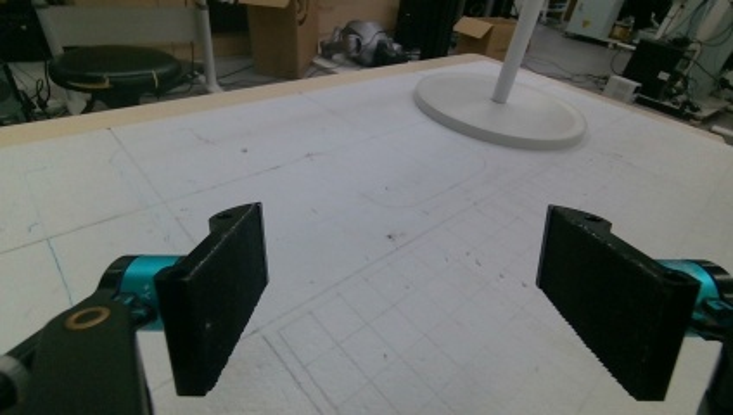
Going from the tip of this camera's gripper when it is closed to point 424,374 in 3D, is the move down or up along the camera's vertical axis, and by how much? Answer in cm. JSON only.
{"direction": "down", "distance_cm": 7.1}

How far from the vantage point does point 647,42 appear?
268.7 centimetres

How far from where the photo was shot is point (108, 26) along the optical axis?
1.587m

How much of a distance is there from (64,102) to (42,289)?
170.2 cm

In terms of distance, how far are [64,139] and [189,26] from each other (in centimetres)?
178.8

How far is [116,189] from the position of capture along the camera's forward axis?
261 millimetres

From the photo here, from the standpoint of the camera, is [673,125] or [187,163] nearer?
[187,163]

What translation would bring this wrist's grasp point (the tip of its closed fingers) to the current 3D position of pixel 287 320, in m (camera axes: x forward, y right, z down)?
(0.078, -0.050, 0.050)

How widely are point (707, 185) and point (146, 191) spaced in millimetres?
514

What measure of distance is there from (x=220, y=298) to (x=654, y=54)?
3531 mm

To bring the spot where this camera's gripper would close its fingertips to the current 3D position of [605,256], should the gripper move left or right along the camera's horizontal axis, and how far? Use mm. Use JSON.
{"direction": "right", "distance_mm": 40}

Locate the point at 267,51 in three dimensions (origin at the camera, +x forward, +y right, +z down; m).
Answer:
(2.290, -0.610, -0.960)

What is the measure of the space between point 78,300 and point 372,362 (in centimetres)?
15.0

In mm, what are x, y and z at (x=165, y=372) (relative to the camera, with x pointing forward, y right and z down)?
(162, -88, 72)

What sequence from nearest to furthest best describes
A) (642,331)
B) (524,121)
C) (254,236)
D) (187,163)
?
(642,331)
(254,236)
(187,163)
(524,121)

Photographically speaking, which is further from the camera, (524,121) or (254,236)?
(524,121)

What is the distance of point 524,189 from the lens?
1.079ft

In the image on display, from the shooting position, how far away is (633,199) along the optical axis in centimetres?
33.7

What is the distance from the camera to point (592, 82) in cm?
312.5

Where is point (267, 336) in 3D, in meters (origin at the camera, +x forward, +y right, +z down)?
(0.183, -0.049, 0.063)

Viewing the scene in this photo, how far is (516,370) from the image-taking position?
0.184 metres

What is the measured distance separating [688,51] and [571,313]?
3.556 meters

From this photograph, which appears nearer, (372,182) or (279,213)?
(279,213)

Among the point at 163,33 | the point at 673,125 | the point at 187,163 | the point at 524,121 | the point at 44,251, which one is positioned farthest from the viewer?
the point at 163,33

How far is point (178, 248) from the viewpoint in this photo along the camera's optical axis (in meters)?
0.223

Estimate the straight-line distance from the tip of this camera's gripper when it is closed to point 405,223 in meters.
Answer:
0.156

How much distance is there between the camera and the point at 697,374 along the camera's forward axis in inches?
7.67
